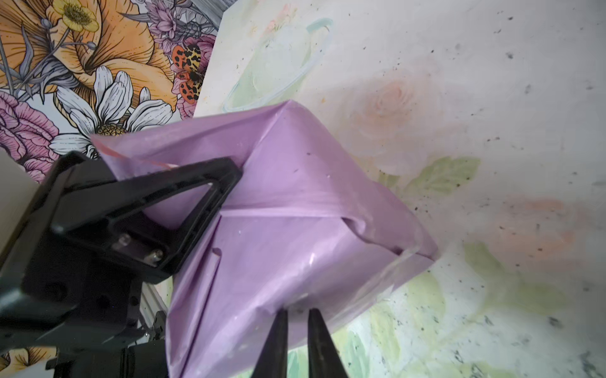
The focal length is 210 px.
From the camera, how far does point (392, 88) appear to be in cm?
21.6

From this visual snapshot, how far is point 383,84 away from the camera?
0.224 m

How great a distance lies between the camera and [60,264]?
0.087 m

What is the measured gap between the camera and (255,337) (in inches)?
3.70

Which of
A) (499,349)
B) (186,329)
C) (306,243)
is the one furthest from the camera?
(499,349)

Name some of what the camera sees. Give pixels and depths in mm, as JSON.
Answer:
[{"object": "box", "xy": [311, 170], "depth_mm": 89}]

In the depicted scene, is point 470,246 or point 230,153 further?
point 470,246

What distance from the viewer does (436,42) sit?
19.8cm

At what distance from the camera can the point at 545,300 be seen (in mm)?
125

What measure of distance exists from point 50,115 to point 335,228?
66.5 cm

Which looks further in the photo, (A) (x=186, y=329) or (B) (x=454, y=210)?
(B) (x=454, y=210)

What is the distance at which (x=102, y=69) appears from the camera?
0.484 m

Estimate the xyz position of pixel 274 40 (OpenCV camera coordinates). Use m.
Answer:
(-0.042, -0.274, 0.387)

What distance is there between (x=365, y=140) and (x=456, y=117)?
0.253 feet

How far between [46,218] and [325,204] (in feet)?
0.402

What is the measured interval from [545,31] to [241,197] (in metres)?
0.236

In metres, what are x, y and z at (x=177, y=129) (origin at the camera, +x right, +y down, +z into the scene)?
(-0.058, -0.032, 0.102)

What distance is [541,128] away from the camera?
0.463 feet
